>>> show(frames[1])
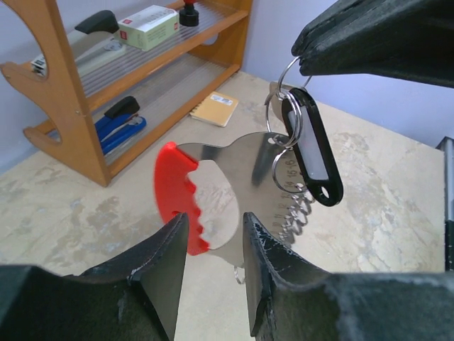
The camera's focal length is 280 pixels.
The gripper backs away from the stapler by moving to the right.
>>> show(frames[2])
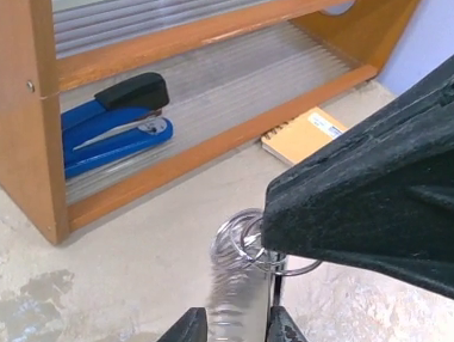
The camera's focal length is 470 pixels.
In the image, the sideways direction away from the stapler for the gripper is right.
